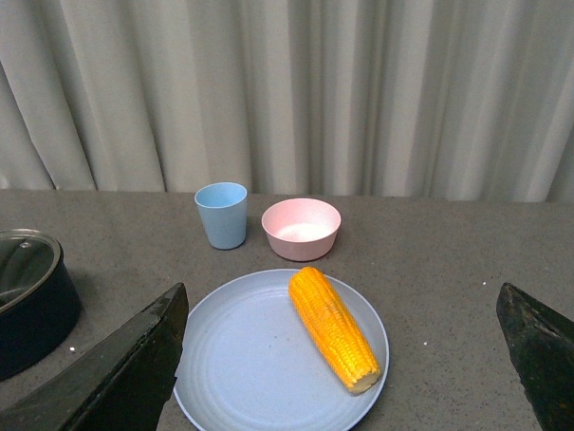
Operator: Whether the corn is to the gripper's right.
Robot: yes
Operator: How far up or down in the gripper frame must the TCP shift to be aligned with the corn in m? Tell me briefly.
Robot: Around 0.231 m down, I think.
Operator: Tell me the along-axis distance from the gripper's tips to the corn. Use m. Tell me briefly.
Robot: 0.191 m in the pointing direction.
